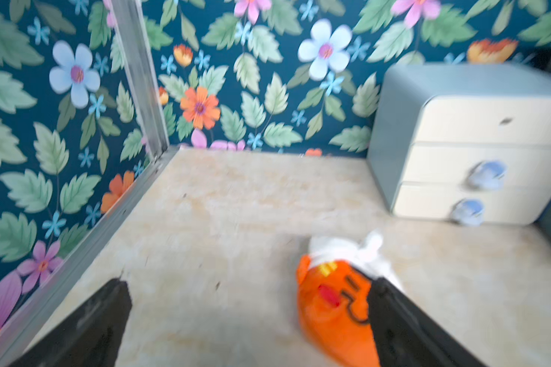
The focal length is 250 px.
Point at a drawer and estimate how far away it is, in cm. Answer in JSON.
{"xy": [550, 121], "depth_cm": 25.9}
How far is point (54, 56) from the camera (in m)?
0.346
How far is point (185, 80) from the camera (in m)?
0.499
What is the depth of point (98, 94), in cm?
41.7
